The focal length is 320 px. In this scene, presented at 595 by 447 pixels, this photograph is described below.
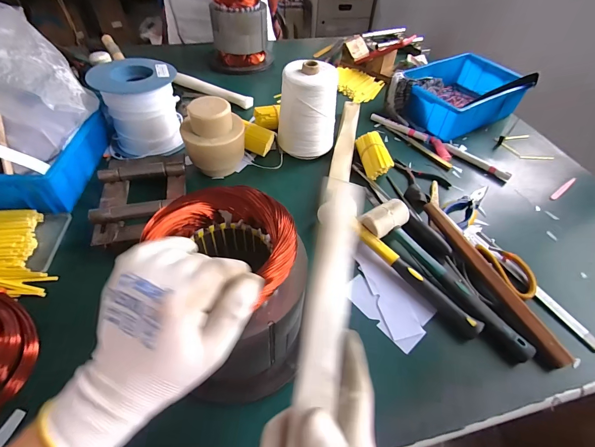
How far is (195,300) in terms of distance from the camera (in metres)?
0.203

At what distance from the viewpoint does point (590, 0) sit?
4.038 ft

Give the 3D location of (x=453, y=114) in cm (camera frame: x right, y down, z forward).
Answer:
(33.6, -23.6, 67.9)

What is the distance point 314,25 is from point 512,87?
212.6 cm

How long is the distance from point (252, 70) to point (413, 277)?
81.7cm

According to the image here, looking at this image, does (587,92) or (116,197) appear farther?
(587,92)

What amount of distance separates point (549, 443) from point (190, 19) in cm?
168.0

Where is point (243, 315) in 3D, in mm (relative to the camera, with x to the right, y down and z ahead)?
(-38, 64, 220)

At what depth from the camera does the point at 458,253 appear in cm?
50.7

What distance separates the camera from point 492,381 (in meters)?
0.402

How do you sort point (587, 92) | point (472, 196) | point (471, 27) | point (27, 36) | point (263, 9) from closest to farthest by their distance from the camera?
point (27, 36) < point (472, 196) < point (263, 9) < point (587, 92) < point (471, 27)

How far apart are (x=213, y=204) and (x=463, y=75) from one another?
3.011 ft

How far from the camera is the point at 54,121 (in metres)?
0.528

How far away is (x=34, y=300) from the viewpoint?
0.427 metres

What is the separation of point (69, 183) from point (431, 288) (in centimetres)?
59.1

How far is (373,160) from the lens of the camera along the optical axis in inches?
23.67

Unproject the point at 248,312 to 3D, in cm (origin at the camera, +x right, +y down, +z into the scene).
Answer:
(-3.4, 6.3, 22.3)

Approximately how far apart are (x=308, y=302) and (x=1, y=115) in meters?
0.600

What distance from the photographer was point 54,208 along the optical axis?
51.4 centimetres

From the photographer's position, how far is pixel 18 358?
1.220 feet

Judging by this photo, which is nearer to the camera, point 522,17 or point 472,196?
point 472,196

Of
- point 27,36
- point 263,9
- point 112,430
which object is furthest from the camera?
point 263,9

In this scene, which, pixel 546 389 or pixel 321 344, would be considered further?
pixel 546 389
